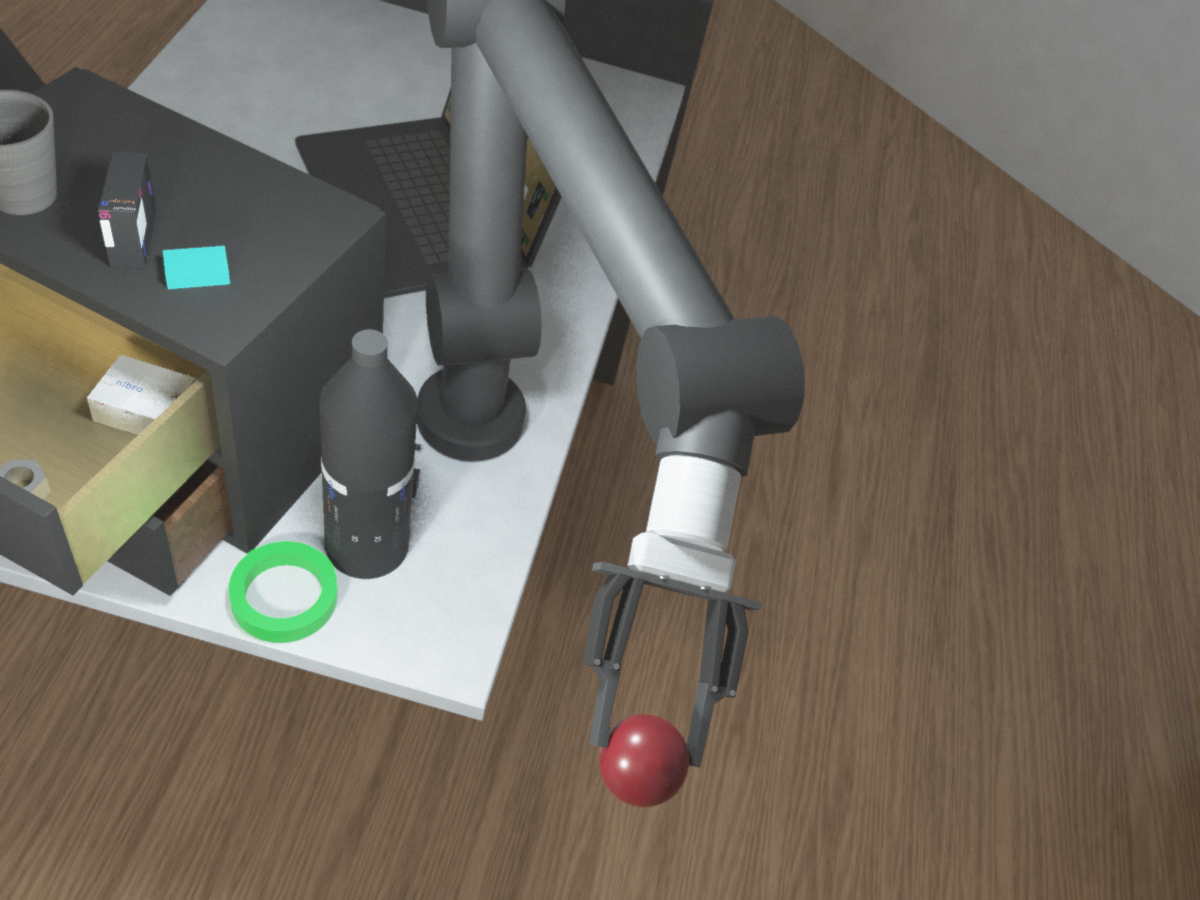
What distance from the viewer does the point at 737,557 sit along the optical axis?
7.198 ft

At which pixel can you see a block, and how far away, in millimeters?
(196,267), 1008 millimeters

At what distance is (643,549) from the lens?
0.857 m

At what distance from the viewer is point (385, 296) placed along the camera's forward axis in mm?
1444

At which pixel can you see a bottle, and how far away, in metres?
[367,461], 1.038 metres

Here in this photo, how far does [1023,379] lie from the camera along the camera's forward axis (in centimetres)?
264.3

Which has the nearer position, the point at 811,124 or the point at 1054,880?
the point at 1054,880

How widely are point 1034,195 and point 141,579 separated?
8.853 ft

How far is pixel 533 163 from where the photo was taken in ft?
4.843

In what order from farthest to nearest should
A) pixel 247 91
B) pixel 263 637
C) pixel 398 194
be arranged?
pixel 247 91, pixel 398 194, pixel 263 637

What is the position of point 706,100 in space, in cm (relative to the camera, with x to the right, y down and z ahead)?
(29.2, -95.7, 313.7)

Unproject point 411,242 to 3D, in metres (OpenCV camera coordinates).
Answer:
(-0.248, -0.272, 1.504)

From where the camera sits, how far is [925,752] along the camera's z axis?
1.999 m

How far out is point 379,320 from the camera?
4.009ft

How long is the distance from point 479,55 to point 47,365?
1.674 ft

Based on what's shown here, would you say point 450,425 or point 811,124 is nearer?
point 450,425

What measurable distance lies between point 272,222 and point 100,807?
3.519 feet

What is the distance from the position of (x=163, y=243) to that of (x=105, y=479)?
0.242 m

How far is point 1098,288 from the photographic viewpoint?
290.3 cm
